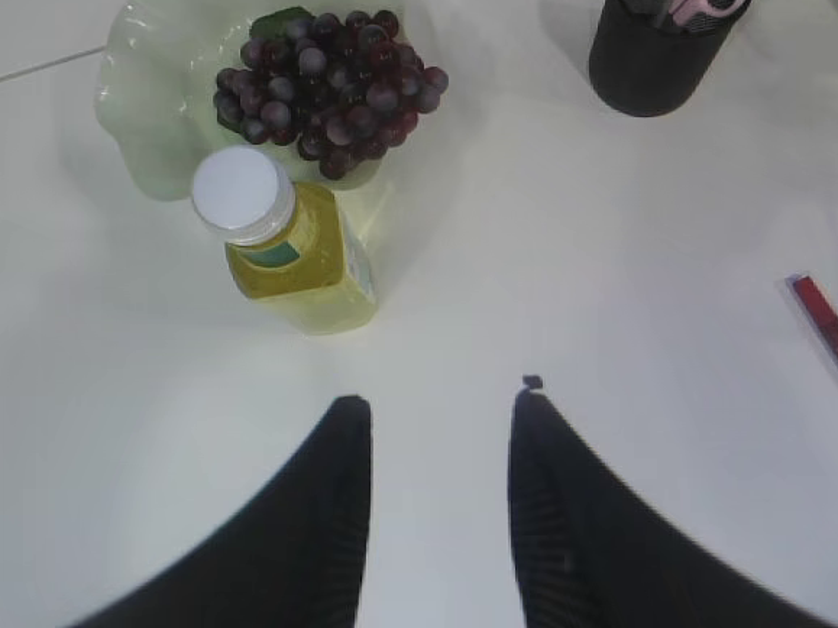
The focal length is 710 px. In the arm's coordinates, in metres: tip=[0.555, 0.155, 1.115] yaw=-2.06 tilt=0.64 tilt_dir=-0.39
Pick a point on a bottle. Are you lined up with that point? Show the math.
Bottle: at (288, 243)
Going straight down, the gripper lands at: (470, 458)
Error right in the image ≈ -0.083 m
Error up in the image ≈ 0.096 m
Image right, in the arm's axes = (cos(yaw), sin(yaw)) = (cos(-2.06), sin(-2.06)) = (-0.470, -0.883)
Image up, in the arm's axes = (-sin(yaw), cos(yaw)) = (0.883, -0.470)
Move = error right · image right + error up · image up = -0.083 · (-0.470, -0.883) + 0.096 · (0.883, -0.470) = (0.124, 0.028) m
Goal = tip + move = (0.555, 0.155) + (0.124, 0.028) = (0.679, 0.183) m
Length of the move = √(0.124² + 0.028²) = 0.127 m
Lined up (within 0.02 m)? 0.127 ≥ 0.02, so no
